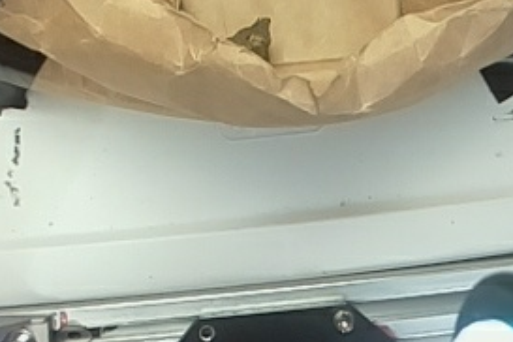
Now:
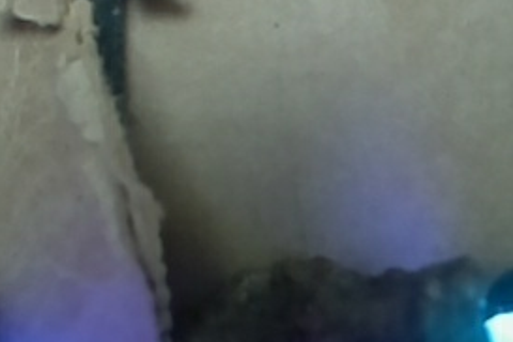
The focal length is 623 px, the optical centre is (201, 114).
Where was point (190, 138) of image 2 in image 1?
[197, 8]
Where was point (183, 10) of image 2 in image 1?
out of view
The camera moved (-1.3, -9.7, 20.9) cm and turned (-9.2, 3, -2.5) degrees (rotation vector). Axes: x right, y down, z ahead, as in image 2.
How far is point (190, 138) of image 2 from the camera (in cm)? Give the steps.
Match in image 1: (197, 8)
Lens distortion: small
Without the rotation = (197, 8) rotated by (9.2, -3, 2.5) degrees = (171, -100)
Parallax in y = -100 - 138 = -238 px
Pixels from centre = -100 - 114 = -214 px
Depth = (focal length · move down - pixels from centre · move ahead) / parallax = (623 · (-9.7) - (-214) · 20.9) / (-238) = (-6043.1 - (-4472.6)) / (-238) = -1570.5 / (-238) = 6.6 cm
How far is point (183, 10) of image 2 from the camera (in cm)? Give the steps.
Match in image 1: out of view, so can't triangulate
Estimated depth ≈ 6.7 cm
